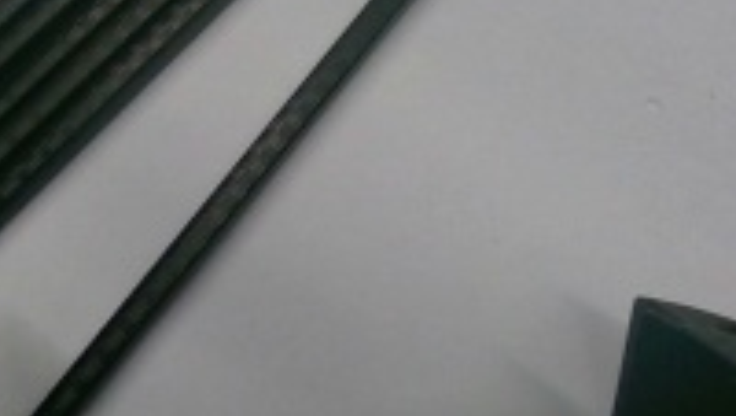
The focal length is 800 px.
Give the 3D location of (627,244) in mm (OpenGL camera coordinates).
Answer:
(37, -6, -126)

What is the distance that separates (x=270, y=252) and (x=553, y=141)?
0.158ft

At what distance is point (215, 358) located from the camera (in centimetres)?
10.7

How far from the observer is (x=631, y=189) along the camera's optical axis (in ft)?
0.428

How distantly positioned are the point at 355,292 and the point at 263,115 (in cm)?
3.2

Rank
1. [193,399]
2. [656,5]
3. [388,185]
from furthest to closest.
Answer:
[656,5] > [388,185] > [193,399]

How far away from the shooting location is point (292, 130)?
12.5cm

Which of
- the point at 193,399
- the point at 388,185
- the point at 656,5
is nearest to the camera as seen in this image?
the point at 193,399

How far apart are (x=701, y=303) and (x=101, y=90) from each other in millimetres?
93

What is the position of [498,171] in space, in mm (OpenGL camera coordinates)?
(19, 5, -128)

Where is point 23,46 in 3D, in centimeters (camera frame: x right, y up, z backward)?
(-5.4, 2.6, -12.2)

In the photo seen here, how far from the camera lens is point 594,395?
0.374 feet

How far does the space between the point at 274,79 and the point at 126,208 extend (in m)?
0.032

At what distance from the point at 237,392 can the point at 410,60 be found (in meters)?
0.062

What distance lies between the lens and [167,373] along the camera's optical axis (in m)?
0.105

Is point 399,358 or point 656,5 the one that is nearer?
point 399,358

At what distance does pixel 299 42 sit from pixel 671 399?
79mm

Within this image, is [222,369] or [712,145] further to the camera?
[712,145]

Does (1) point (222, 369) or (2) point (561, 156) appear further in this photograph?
(2) point (561, 156)

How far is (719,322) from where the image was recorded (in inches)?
3.49

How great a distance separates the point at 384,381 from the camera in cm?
11.0

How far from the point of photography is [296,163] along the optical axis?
0.404 ft

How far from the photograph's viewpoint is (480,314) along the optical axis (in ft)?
0.382
